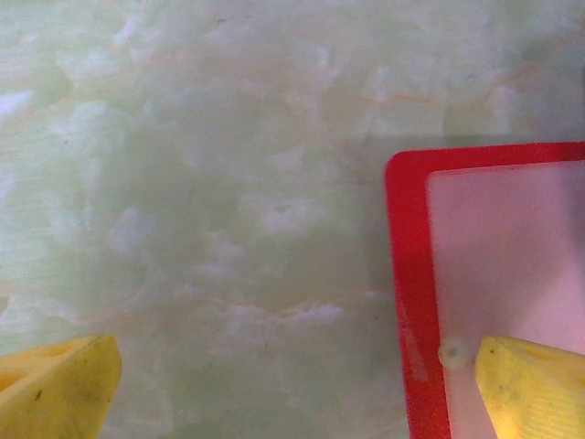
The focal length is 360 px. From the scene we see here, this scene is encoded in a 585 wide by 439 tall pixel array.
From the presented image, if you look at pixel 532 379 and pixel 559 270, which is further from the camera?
pixel 559 270

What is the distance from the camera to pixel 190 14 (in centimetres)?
12.0

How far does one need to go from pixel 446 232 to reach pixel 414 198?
14mm

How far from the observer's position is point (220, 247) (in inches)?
4.36

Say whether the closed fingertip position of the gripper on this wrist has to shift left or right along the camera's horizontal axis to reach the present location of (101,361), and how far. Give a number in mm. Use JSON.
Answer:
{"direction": "left", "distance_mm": 48}

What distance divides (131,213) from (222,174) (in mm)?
31

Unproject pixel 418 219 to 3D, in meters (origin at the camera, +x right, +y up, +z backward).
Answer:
(0.038, 0.000, -0.109)

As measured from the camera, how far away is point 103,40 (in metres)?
0.119

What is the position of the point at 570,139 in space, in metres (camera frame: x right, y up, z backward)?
(0.088, 0.025, -0.113)

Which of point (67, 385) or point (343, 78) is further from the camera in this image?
point (343, 78)

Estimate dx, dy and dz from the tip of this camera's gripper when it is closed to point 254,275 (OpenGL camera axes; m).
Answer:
(-0.013, 0.013, -0.014)

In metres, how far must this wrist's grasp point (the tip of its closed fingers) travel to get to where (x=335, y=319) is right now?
0.017

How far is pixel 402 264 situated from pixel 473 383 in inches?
1.58

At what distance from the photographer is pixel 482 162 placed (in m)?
0.109

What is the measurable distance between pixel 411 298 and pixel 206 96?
91mm

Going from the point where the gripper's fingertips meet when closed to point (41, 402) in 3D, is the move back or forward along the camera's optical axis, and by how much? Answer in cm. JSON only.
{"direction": "back", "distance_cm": 2.7}

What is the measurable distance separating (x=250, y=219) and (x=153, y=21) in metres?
0.075

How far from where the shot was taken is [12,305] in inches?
4.33

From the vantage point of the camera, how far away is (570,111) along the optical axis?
114mm

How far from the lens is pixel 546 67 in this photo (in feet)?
0.379

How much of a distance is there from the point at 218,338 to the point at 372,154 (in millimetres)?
74

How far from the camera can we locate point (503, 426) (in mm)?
83

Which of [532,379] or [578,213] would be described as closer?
[532,379]

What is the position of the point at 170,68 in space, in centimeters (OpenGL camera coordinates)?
(-4.0, 5.0, -11.8)

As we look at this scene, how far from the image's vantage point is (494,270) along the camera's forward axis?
10.8cm
